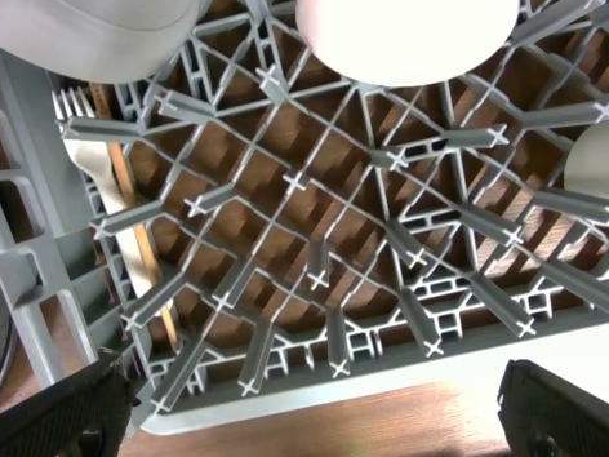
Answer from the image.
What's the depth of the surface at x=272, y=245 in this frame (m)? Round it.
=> About 0.32 m
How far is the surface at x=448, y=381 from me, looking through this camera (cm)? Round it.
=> About 34 cm
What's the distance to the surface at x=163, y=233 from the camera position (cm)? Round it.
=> About 32 cm
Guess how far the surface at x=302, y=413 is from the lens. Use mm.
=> About 346 mm
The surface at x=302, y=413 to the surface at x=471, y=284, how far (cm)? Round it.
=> About 17 cm
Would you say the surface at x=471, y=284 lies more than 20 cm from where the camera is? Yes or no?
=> Yes
